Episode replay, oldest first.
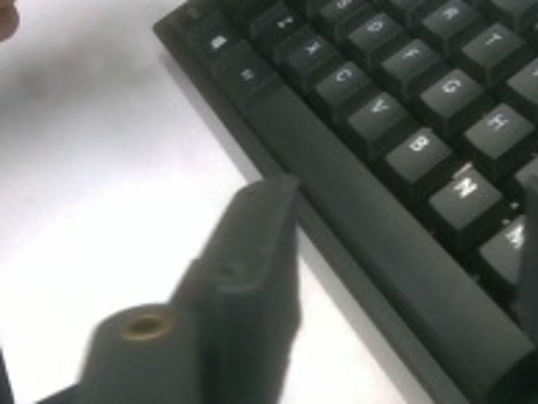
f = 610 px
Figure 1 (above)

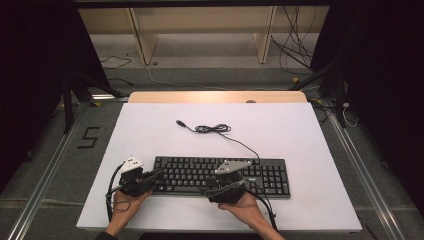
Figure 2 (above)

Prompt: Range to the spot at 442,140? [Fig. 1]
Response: Roughly 15.3 centimeters

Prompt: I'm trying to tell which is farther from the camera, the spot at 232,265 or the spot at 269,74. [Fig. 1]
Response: The spot at 269,74

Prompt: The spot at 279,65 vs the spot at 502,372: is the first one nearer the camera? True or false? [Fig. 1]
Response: False

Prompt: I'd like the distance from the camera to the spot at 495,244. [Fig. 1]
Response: Roughly 13.2 centimeters

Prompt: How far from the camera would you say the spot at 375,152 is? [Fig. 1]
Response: Roughly 16.3 centimeters

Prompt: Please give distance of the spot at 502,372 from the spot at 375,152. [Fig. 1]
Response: Roughly 6.9 centimeters

